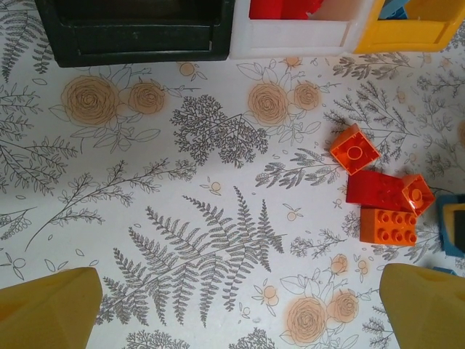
I'm curious how long the orange brick at x=385, y=227 is. I need it in cm. A rough figure will do.
5 centimetres

The red lego brick at x=352, y=149 width (cm)? A rough figure will do.
3 centimetres

Which has more distance from the camera: the yellow bin at x=434, y=21 or the white bin at x=333, y=32?
The yellow bin

To grasp the orange brick at x=385, y=227, what opening width is needed (cm)? A rough figure will do.
3 centimetres

Estimate the distance between the camera and the orange brick at x=385, y=227. I need it in cm. A rough figure will do.
26 centimetres

